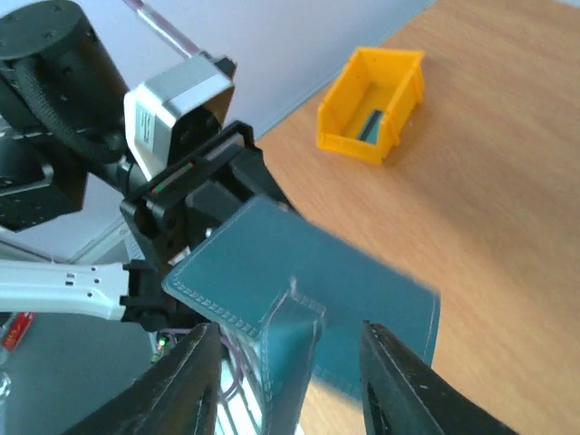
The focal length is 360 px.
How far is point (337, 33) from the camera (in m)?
0.715
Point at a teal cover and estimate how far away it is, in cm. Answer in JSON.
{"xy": [270, 276], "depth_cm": 15.2}
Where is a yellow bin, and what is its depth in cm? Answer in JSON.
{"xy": [365, 109], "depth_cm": 62.9}
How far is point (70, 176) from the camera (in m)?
0.260
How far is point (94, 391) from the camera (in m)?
0.599
